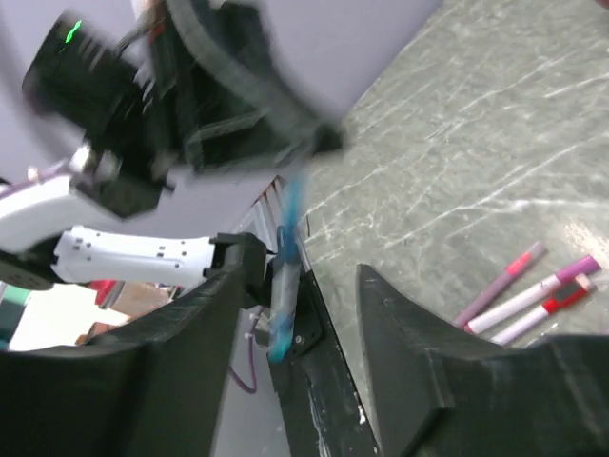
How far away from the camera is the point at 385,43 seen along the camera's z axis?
66.4 cm

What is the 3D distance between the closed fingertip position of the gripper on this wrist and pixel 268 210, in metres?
0.615

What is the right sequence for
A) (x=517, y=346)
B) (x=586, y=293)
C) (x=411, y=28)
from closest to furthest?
(x=586, y=293) → (x=517, y=346) → (x=411, y=28)

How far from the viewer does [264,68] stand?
18.7 centimetres

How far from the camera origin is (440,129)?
499 mm

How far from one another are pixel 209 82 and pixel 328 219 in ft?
1.356

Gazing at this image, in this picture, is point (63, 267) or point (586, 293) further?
point (63, 267)

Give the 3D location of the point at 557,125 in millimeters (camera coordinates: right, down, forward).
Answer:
(251, -104, 379)

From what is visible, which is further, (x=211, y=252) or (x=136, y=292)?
(x=136, y=292)

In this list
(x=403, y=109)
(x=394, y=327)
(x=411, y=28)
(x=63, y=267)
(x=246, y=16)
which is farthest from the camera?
(x=411, y=28)

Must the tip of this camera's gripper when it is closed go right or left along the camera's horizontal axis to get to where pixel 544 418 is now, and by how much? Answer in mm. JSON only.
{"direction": "right", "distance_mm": 28}

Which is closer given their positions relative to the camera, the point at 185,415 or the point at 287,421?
the point at 185,415

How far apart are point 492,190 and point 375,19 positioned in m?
0.403

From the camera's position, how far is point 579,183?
13.36 inches

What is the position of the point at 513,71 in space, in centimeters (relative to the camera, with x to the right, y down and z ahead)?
(24.4, -18.7, 44.7)

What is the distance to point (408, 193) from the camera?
493 mm

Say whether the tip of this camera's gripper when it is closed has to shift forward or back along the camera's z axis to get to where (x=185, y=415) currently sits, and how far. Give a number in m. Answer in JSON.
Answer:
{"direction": "back", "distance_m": 0.062}

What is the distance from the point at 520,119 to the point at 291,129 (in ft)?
1.149

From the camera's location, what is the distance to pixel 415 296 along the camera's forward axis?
0.419m

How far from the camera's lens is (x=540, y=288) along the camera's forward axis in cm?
31.8

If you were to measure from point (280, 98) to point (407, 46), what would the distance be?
1.842ft

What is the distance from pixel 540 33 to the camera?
0.442m

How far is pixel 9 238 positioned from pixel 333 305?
385mm

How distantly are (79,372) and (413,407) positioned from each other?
0.054m

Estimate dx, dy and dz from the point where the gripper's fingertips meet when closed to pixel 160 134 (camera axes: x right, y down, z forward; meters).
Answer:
(-0.082, -0.071, 0.065)

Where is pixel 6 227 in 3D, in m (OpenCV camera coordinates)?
(-0.315, 0.001, 0.381)

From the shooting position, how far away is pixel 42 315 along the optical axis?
2283 mm
